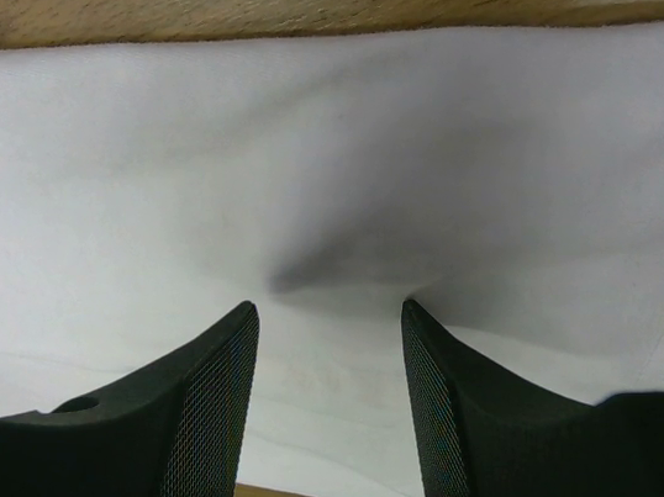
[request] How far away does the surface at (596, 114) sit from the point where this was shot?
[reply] It's 10.0 centimeters away.
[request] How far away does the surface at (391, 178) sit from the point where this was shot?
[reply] It's 12.4 centimeters away.
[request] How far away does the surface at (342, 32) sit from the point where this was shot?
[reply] It's 10.6 centimeters away.
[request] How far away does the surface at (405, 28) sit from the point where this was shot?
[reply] It's 10.1 centimeters away.
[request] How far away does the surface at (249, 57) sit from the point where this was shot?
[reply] It's 11.3 centimeters away.
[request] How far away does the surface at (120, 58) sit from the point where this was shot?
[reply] It's 12.4 centimeters away.
